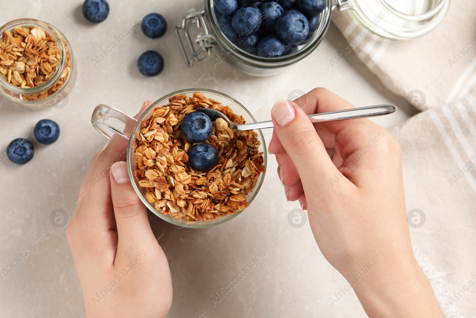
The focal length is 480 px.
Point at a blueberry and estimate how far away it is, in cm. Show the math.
Pixel: (292, 26)
Edges: (290, 9), (294, 43)
Size in pixels = √((294 − 290)² + (43 − 9)²) = 34 px
Actual size ≈ 2.4 cm
Depth = focal length × actual size / size in pixels = 480 × 2.4 / 34 = 33.9 cm
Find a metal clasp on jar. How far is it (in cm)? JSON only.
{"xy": [200, 39], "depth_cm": 35.2}
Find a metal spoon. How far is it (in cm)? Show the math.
Pixel: (312, 117)
Edges: (196, 110), (395, 110)
Size in pixels = 395 − 196 = 199 px
Actual size ≈ 11.9 cm
Depth = focal length × actual size / size in pixels = 480 × 11.9 / 199 = 28.7 cm
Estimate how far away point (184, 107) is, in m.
0.30
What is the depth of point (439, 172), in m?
0.40
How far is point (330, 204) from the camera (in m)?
0.29
